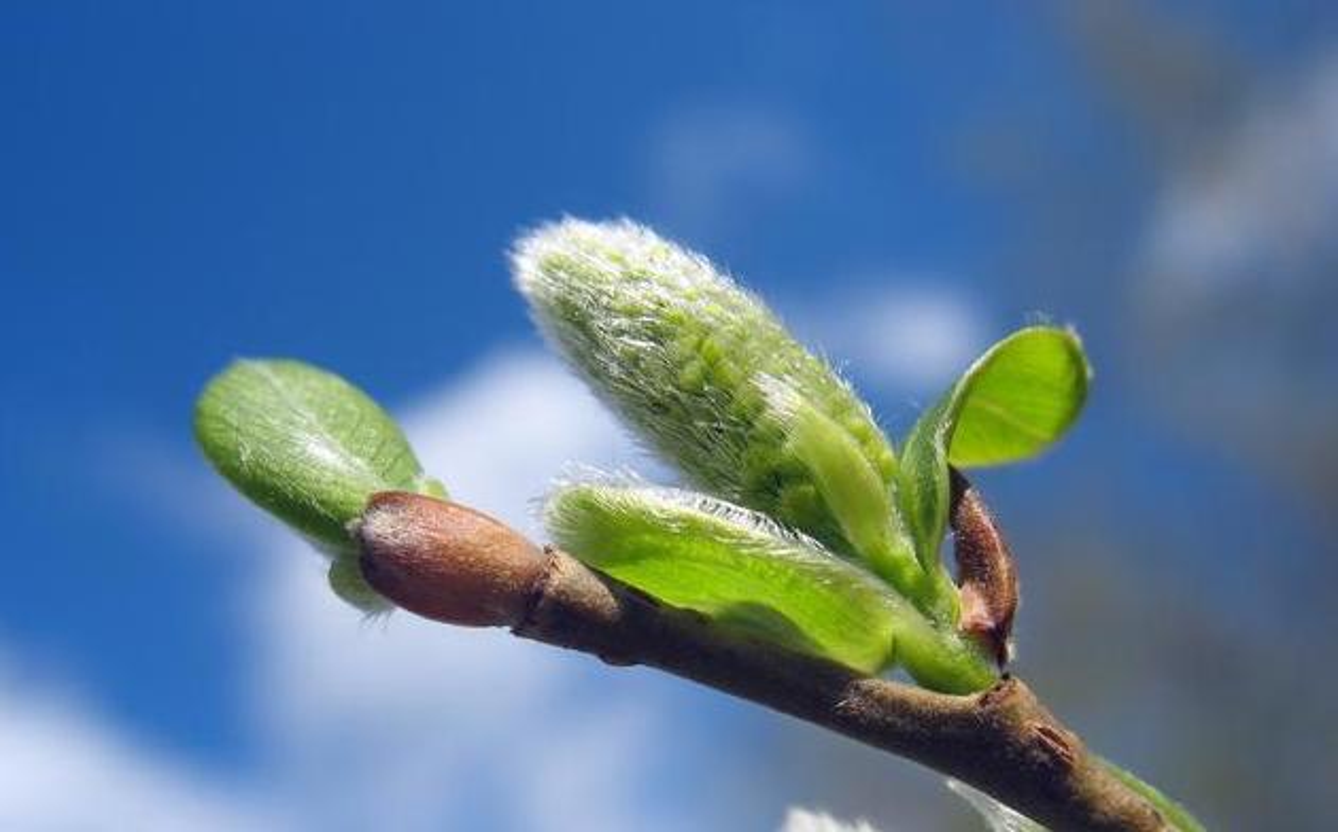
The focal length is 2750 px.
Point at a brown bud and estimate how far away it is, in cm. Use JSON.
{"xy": [982, 569], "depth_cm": 10.6}
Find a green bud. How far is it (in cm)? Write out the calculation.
Location: (712, 380)
Edge pixels: (534, 232), (912, 559)
Size in pixels = √((912 − 534)² + (559 − 232)²) = 500 px
True size ≈ 1.9 cm
Depth = focal length × true size / size in pixels = 2750 × 1.9 / 500 = 10.4 cm
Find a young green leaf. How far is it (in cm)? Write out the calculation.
Location: (757, 578)
Edge pixels: (553, 497), (990, 676)
Size in pixels = √((990 − 553)² + (676 − 497)²) = 472 px
True size ≈ 1.8 cm
Depth = focal length × true size / size in pixels = 2750 × 1.8 / 472 = 10.5 cm
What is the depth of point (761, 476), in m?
0.11
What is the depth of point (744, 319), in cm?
10.7
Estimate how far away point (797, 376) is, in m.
0.11
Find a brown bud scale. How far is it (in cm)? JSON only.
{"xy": [447, 561], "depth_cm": 10.0}
